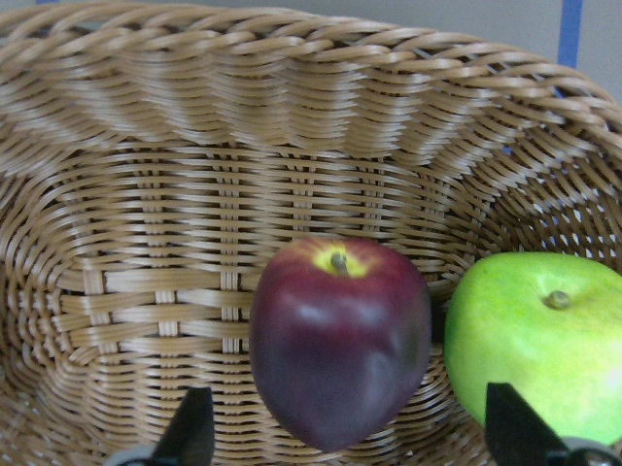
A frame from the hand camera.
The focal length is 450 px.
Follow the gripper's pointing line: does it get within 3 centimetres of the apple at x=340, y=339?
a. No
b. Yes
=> b.
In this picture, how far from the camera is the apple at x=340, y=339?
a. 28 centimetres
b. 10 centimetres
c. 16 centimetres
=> c.
